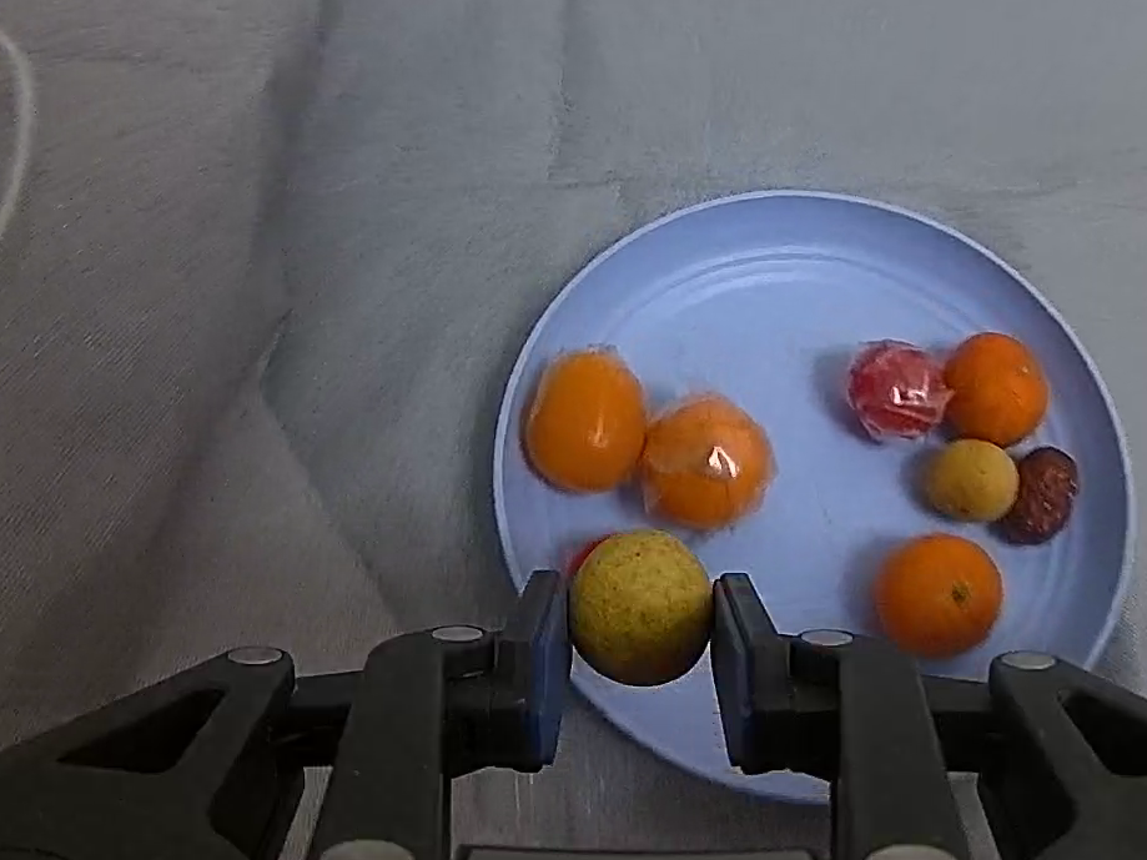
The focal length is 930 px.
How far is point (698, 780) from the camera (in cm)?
24.9
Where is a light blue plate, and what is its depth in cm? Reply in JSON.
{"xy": [798, 247], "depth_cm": 32.2}
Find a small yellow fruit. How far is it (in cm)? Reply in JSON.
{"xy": [971, 478], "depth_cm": 27.2}
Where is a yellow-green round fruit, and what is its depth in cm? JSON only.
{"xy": [638, 608], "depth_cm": 13.1}
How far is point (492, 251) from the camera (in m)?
0.333
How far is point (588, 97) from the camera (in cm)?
37.0
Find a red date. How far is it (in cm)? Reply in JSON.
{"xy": [1041, 496], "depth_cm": 27.2}
